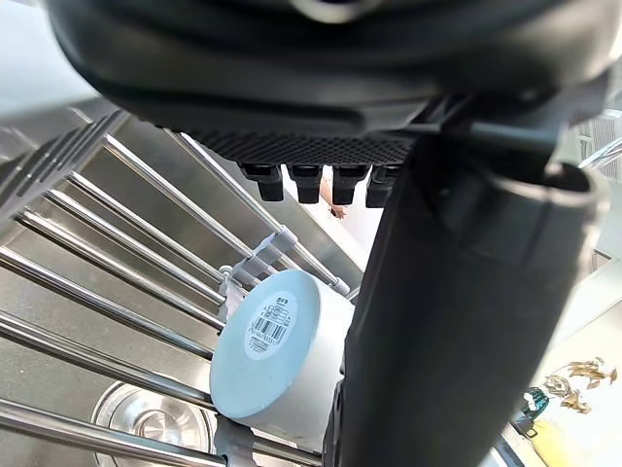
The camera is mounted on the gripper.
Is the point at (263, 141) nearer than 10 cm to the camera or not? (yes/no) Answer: Yes
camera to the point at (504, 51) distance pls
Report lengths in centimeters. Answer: 3.8 cm
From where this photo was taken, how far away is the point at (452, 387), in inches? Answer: 2.0 in
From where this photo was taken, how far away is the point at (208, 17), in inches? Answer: 1.6 in
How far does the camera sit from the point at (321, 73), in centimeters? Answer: 4.2 cm
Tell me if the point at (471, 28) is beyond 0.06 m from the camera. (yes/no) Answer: No
